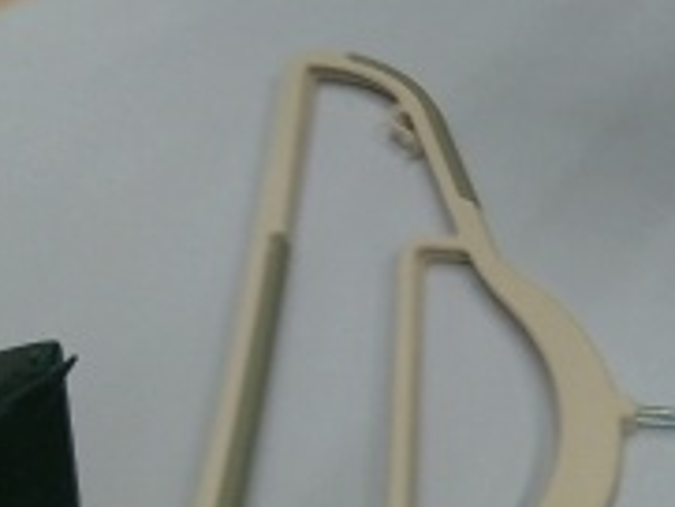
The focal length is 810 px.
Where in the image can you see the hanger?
[576, 367]

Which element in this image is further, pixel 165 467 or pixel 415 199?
pixel 415 199

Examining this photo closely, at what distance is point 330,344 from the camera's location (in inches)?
10.81

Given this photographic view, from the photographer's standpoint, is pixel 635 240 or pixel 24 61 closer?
pixel 635 240

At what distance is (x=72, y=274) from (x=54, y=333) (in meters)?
0.030

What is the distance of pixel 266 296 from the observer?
0.940 ft

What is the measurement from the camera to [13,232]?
1.051ft

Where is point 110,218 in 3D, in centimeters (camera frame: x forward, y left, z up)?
(32.6, 9.1, 1.4)

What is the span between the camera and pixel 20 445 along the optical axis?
0.077 metres

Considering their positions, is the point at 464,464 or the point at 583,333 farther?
the point at 583,333

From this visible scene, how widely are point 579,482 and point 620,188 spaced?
0.496 feet

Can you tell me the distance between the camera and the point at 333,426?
249mm

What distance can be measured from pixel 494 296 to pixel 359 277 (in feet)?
0.162

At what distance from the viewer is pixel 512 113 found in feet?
1.242

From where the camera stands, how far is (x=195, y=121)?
378 mm

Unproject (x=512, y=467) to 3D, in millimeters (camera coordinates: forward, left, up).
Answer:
(237, -53, -64)

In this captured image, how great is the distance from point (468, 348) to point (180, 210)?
0.430 ft

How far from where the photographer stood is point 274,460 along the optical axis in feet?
0.786
